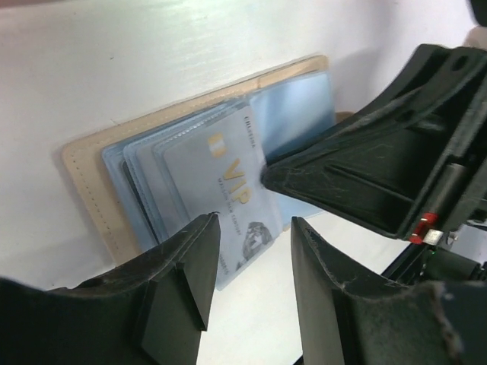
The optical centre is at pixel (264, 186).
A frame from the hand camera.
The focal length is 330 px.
How would the fingertips need to move, in mm along the camera axes x right, y down, z forward, to reach the silver-grey VIP card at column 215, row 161? Give x, y, z. (-19, -28, 10)
